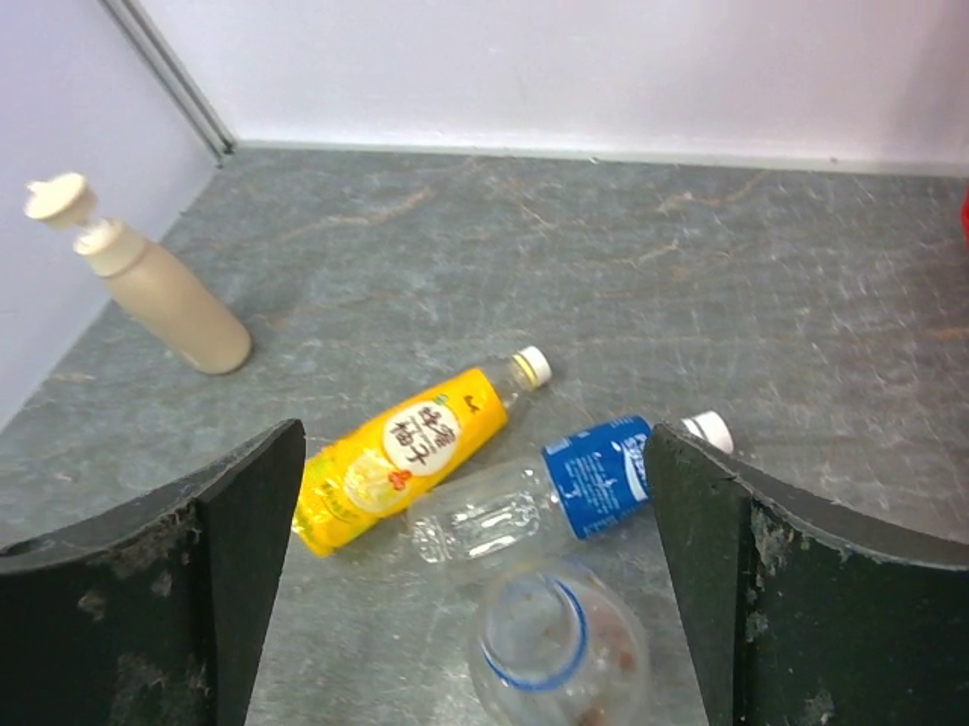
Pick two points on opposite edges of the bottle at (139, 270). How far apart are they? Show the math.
Real size: about 5.7 cm
Edge pixels: (114, 297), (162, 247)
Apparent size = sqrt((162 - 114)^2 + (297 - 247)^2) = 69 px
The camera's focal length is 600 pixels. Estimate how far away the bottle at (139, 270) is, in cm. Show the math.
Depth = focal length * real size / apparent size = 600 * 5.7 / 69 = 49.6 cm
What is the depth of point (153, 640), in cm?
8.0
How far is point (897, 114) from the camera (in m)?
0.496
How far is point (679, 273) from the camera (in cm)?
50.2
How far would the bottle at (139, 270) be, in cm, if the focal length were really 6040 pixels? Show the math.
Depth = focal length * real size / apparent size = 6040 * 5.7 / 69 = 499.0 cm
